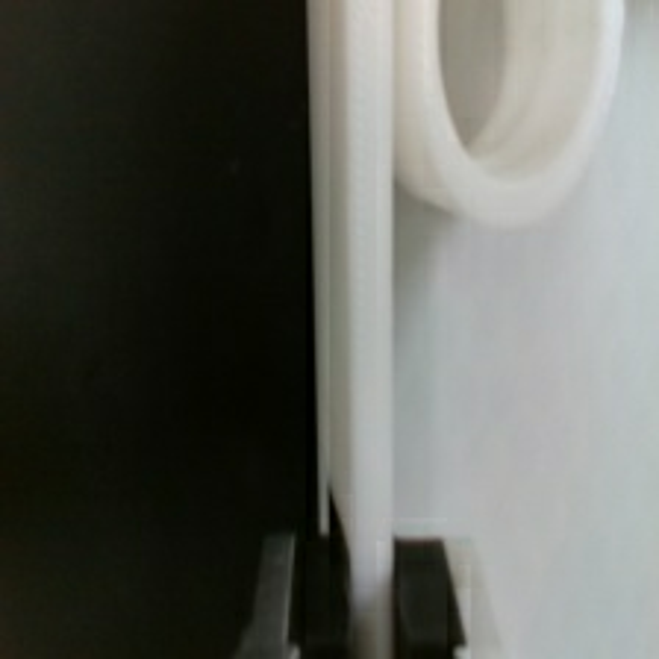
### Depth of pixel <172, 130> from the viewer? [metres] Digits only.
0.092

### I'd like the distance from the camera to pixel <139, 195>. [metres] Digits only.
0.092

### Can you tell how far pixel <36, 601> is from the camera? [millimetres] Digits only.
96

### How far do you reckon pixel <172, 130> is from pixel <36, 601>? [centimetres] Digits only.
6.1

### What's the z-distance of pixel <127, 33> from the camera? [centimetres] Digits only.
8.7

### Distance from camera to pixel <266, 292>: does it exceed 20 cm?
Nope

